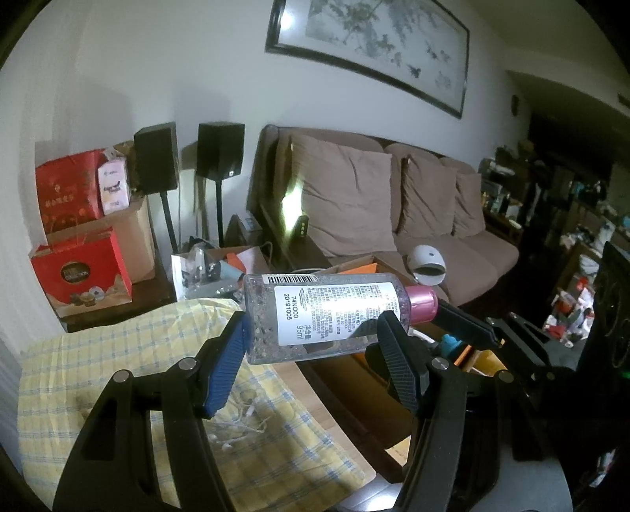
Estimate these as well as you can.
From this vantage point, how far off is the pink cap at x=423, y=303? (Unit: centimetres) 14.2 centimetres
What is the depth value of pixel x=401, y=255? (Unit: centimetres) 115.8 centimetres
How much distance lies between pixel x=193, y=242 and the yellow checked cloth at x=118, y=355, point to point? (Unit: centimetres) 80.6 centimetres
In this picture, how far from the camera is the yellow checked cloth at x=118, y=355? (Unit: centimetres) 29.9 centimetres
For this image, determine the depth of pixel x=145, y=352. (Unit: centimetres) 32.3 centimetres
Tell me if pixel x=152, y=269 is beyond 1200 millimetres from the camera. nope
